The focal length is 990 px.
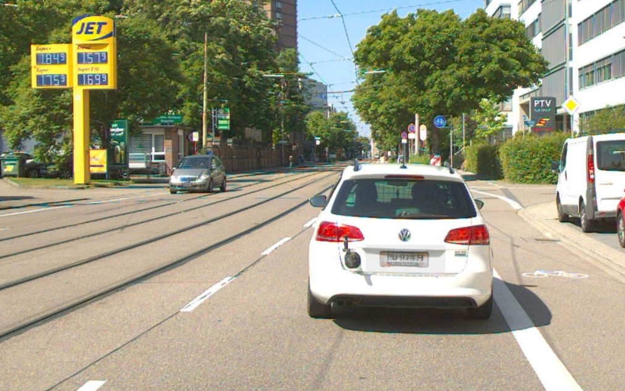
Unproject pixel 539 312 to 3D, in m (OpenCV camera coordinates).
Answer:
(2.24, 1.10, 9.72)

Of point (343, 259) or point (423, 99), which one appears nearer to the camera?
point (343, 259)

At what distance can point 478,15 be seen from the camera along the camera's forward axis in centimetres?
5323

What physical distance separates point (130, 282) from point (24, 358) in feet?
14.3

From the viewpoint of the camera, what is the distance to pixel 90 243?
17.5m

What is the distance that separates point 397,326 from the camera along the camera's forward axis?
348 inches

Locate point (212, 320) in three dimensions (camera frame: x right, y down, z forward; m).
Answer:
(-0.90, 1.08, 9.23)

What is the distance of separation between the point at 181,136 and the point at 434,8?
25.2 metres

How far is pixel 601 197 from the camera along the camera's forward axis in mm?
19633

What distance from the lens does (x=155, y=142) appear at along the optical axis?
2801 inches

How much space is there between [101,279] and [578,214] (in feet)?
38.9

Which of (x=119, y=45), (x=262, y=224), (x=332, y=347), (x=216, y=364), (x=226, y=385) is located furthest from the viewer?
(x=119, y=45)

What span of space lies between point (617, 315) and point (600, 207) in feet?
36.6

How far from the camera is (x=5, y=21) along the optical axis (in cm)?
7107

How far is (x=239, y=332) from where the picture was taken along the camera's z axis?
8.67 m

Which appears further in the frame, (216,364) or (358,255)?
(358,255)

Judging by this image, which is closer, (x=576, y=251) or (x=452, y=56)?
(x=576, y=251)

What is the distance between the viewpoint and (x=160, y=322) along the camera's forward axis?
911cm

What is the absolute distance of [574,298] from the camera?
10669 millimetres

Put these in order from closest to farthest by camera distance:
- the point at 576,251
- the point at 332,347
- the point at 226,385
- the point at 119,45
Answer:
the point at 226,385 → the point at 332,347 → the point at 576,251 → the point at 119,45

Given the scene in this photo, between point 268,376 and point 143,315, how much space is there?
2.99m

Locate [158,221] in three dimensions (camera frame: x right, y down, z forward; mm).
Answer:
(-3568, 572, 23669)

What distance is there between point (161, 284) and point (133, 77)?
50114 millimetres
